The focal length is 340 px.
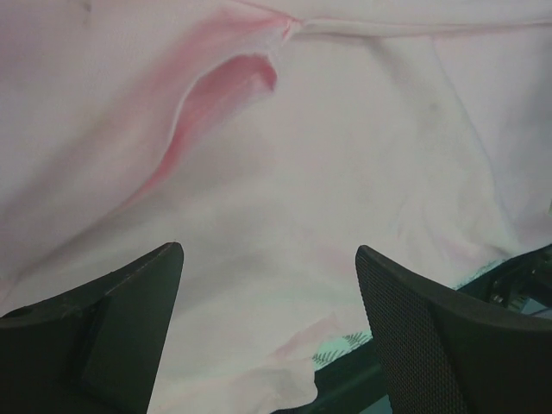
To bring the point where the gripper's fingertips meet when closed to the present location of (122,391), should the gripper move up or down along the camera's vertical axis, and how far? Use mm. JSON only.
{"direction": "down", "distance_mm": 32}

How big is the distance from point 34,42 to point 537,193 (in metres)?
0.486

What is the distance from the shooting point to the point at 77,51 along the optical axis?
0.134 m

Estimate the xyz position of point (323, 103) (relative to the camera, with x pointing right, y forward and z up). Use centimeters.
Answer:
(3.2, 20.0, 6.3)

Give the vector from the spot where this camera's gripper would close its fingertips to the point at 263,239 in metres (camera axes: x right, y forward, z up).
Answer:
(-0.002, 0.071, -0.001)

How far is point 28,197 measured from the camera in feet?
0.482

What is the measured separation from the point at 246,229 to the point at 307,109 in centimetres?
8.1

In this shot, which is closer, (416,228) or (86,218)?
(86,218)

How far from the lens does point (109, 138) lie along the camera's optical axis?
153mm

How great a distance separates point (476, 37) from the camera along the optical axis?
0.783 ft

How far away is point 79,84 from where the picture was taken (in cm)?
13.9

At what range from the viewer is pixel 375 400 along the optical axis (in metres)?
0.411

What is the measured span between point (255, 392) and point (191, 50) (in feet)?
0.865

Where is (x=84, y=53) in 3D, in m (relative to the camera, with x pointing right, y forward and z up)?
(-0.075, 0.136, 0.064)

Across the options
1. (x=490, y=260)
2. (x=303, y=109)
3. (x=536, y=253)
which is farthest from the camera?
(x=536, y=253)

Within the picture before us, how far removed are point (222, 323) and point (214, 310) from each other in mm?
15

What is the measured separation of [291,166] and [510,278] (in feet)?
1.323

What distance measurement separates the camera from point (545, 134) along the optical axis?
1.127 ft

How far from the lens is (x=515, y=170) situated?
1.130ft

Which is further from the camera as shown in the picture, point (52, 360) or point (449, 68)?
point (449, 68)

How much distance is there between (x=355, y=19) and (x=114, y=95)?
135mm

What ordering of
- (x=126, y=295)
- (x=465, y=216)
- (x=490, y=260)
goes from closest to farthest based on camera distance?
(x=126, y=295) → (x=465, y=216) → (x=490, y=260)

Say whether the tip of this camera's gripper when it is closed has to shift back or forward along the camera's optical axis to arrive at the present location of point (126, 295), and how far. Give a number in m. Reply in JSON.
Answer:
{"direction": "back", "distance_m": 0.056}

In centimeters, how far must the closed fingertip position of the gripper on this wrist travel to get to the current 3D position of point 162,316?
5.0

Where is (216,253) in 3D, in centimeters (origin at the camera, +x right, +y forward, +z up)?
(-3.2, 20.7, -2.6)

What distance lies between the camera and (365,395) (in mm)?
390

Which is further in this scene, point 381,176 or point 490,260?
point 490,260
